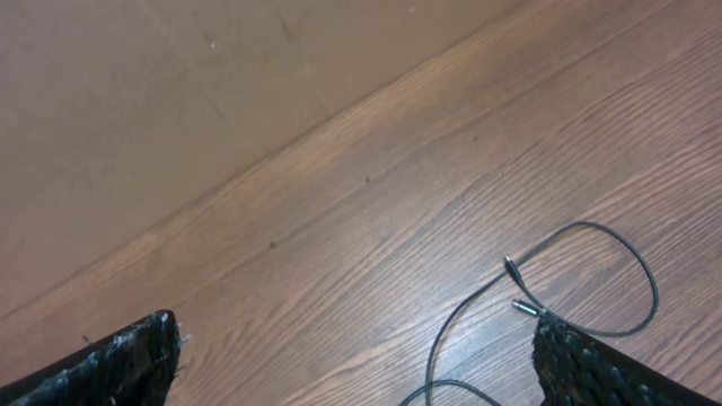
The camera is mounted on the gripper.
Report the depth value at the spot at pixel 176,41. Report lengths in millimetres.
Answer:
459 millimetres
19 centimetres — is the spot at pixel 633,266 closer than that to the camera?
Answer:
no
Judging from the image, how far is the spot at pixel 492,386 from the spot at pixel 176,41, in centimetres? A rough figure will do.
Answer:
57 centimetres
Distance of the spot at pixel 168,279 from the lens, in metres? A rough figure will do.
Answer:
0.60 metres
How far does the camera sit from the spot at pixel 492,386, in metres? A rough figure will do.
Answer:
0.42 metres
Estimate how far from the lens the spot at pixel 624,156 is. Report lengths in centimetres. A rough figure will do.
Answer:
50 centimetres
